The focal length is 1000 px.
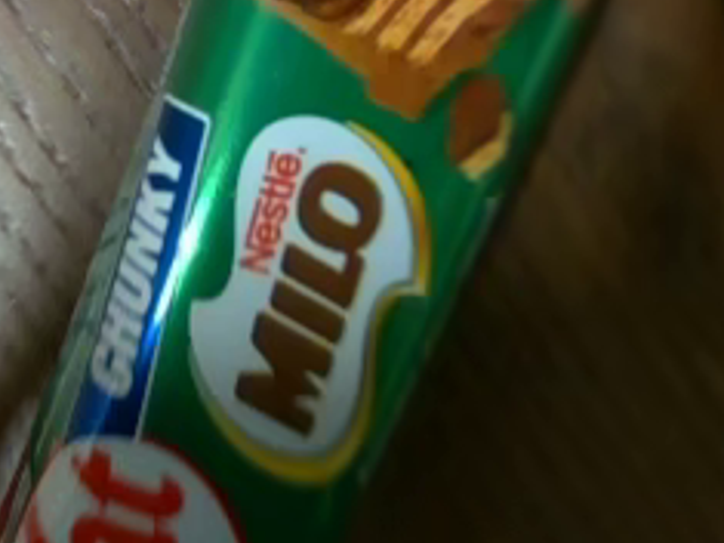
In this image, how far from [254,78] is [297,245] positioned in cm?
1.2

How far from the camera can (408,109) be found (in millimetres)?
73

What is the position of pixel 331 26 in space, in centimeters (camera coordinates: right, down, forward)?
(-0.2, -1.7, 7.1)

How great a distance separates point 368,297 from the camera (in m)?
0.07

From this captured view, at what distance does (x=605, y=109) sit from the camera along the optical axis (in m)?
0.10

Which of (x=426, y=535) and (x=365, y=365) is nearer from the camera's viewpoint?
(x=365, y=365)

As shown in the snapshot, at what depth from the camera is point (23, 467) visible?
0.09 metres

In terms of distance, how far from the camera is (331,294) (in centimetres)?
7.5

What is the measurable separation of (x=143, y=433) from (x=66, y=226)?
0.03 metres

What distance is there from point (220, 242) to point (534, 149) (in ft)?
0.12

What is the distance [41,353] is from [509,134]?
49 mm

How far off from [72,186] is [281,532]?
0.04 meters

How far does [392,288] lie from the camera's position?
0.08 metres

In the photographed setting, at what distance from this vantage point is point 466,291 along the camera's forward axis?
9.9 centimetres

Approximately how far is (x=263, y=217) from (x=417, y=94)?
0.045ft

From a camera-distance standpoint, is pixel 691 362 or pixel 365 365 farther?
pixel 691 362

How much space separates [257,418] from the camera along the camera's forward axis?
76mm

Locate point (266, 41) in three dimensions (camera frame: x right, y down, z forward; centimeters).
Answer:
(-0.7, -1.6, 7.2)

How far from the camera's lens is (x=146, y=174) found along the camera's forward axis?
7.7cm

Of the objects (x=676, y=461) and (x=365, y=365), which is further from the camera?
(x=676, y=461)

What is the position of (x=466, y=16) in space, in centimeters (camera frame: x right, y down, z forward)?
(0.7, -1.8, 7.2)
